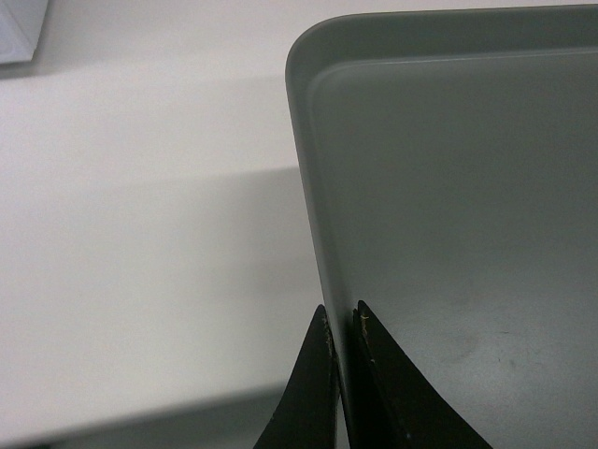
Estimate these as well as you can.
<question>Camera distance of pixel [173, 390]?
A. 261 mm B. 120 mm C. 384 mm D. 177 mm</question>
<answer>D.</answer>
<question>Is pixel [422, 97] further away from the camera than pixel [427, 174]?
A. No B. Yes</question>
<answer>B.</answer>
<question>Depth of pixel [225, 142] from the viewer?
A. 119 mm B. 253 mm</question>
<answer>B.</answer>
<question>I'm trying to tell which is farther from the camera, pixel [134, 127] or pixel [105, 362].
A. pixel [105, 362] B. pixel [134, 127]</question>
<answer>B.</answer>
